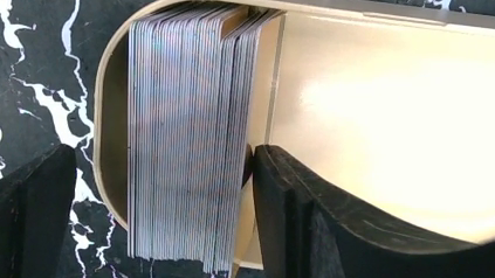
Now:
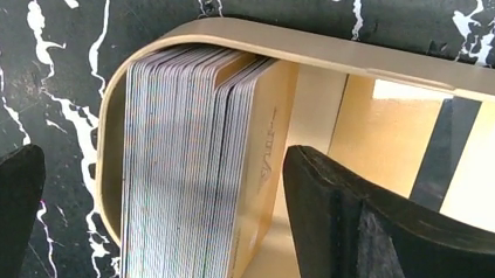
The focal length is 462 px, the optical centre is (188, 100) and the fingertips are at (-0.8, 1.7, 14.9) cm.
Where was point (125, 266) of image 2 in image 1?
[134, 242]
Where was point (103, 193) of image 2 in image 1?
[102, 168]
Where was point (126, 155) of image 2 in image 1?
[131, 121]
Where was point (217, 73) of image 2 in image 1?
[222, 24]
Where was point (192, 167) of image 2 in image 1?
[201, 124]
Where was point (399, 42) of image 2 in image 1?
out of view
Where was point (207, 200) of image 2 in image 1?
[217, 157]
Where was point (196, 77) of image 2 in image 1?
[201, 30]
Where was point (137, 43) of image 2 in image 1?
[113, 17]
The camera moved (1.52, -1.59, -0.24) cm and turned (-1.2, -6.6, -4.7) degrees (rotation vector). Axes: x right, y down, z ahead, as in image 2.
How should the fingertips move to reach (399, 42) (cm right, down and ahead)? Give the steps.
Same point in image 1: out of view, so can't triangulate
Depth by eye ≈ 17.0 cm
Right of the camera = (x − centre x) × depth ÷ focal length = (399 − 188) × 17.0 ÷ 462 = 7.8 cm
Down from the camera = (y − centre y) × depth ÷ focal length = (42 − 100) × 17.0 ÷ 462 = -2.1 cm
Offset = (right, down, depth) − fingertips = (7.8, -2.1, 17.0) − (-0.8, 1.7, 14.9) = (8.6, -3.8, 2.1) cm
Would the fingertips close on that exact spot? no
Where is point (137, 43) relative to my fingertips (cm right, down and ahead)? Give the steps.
Same point in image 1: (113, 17)
Lens distortion: small
Corrected for the turn = (113, 17) rotated by (1.2, 6.6, 4.7) degrees = (174, 4)
Shift in y = 4 − 43 = -39 px
Pixels from centre = 4 − 100 = -96 px
Depth = (focal length × move down − pixels from centre × move ahead) ÷ shift = (462 × (-1.59) − (-96) × (-0.24)) ÷ (-39) = (-734.58 − 23.04) ÷ (-39) = -757.62 ÷ (-39) = 19.4 cm
Right of the camera = (x − centre x) × depth ÷ focal length = (137 − 188) × 19.4 ÷ 462 = -2.1 cm
Down from the camera = (y − centre y) × depth ÷ focal length = (43 − 100) × 19.4 ÷ 462 = -2.4 cm
Offset = (right, down, depth) − fingertips = (-2.1, -2.4, 19.4) − (-0.8, 1.7, 14.9) = (-1.3, -4.1, 4.5) cm
Would the fingertips close on that exact spot? no
